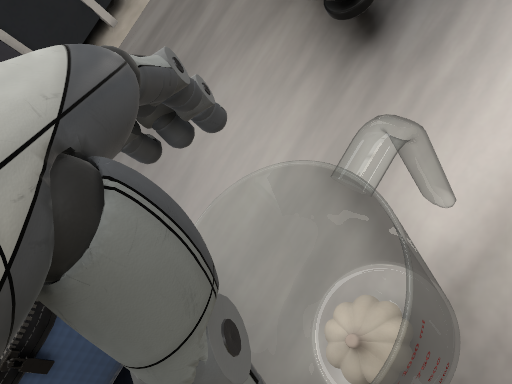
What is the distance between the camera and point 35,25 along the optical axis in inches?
84.60

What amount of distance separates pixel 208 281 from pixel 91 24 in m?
2.501

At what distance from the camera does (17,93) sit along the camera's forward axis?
0.277 feet

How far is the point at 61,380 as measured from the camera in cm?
35.9

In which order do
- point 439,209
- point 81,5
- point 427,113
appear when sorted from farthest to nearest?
1. point 81,5
2. point 427,113
3. point 439,209

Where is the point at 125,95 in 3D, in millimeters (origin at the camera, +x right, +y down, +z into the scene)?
(-32, -23, 114)

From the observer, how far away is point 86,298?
0.085 m

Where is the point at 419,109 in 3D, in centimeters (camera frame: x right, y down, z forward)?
(12.7, -6.4, 36.7)

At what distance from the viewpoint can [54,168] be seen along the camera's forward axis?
3.24 inches

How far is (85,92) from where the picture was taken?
0.327 ft

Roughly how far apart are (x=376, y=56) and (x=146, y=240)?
1.207ft

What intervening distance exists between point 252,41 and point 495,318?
1.174 feet

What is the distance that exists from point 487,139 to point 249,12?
30.9 centimetres

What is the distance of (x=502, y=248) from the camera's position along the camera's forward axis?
11.68 inches

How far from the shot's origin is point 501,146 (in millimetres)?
322

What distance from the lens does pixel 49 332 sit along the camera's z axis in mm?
333

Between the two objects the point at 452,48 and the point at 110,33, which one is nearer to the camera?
the point at 452,48

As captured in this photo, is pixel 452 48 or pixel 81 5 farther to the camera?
pixel 81 5

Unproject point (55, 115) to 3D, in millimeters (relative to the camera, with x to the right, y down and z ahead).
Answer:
(-37, -14, 87)

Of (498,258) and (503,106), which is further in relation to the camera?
(503,106)

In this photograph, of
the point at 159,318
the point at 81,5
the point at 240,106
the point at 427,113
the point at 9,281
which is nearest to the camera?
the point at 9,281

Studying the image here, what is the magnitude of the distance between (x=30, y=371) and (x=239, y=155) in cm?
24.6

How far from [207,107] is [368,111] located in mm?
217
